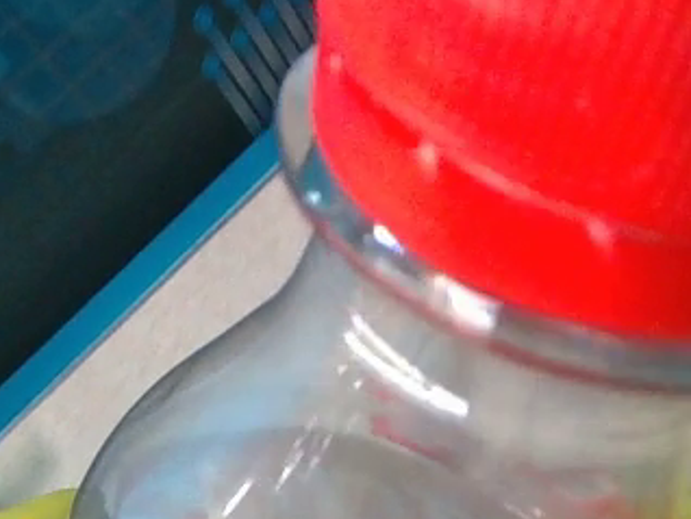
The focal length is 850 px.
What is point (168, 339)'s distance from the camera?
711mm

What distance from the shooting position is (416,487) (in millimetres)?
68

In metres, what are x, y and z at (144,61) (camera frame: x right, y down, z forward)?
(-0.175, -0.173, 0.741)

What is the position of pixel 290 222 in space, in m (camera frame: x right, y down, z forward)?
(-0.047, -0.032, 0.735)

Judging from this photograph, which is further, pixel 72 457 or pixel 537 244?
pixel 72 457

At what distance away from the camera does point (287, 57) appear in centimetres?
83.0

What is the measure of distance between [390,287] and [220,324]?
2.101 feet

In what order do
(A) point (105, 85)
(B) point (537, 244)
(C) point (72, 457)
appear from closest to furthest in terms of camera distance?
1. (B) point (537, 244)
2. (C) point (72, 457)
3. (A) point (105, 85)

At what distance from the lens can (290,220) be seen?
73.7 centimetres

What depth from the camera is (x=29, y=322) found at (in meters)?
0.778

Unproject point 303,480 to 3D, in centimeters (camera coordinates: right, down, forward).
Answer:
(-0.3, 1.8, 6.9)

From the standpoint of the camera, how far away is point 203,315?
0.712 metres

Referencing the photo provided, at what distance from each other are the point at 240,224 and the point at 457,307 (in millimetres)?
707

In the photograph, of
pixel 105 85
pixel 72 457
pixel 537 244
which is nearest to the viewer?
pixel 537 244

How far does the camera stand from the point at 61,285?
2.565ft

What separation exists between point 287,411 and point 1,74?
0.676 metres

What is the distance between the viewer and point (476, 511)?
0.223 ft

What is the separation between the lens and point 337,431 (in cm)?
7.0

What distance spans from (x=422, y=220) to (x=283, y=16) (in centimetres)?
78.3

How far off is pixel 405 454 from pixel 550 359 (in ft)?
0.047

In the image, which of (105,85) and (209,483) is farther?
(105,85)

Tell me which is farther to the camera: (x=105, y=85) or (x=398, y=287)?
(x=105, y=85)

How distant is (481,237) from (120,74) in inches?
28.28
